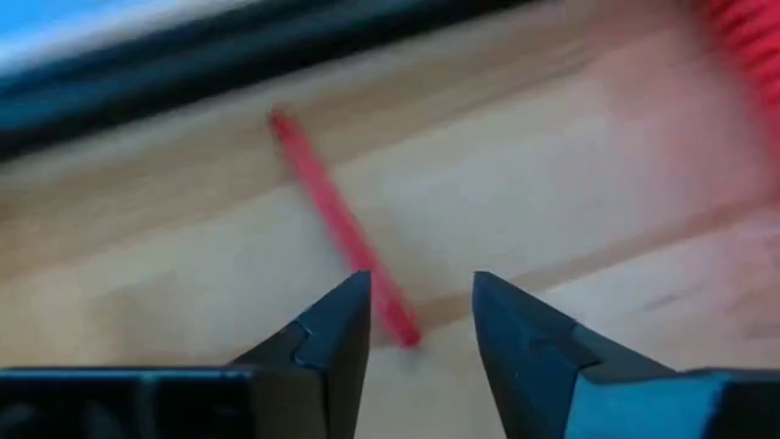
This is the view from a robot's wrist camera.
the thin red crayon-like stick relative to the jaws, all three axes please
Left 2.7 cm, up 1.2 cm, forward 2.7 cm
